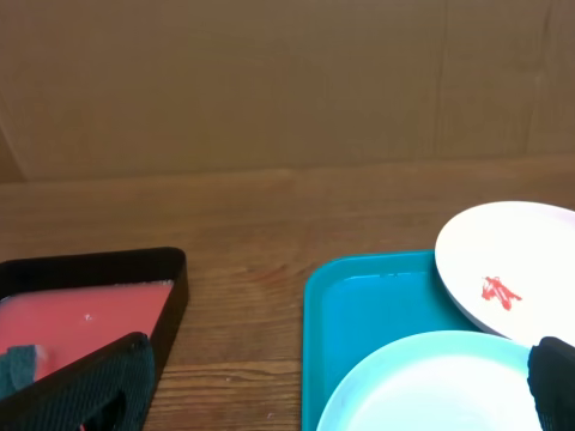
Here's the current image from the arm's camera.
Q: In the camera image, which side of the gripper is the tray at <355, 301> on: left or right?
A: Right
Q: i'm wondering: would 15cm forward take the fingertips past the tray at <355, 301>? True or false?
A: False
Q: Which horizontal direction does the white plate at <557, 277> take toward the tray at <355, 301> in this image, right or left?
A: Left
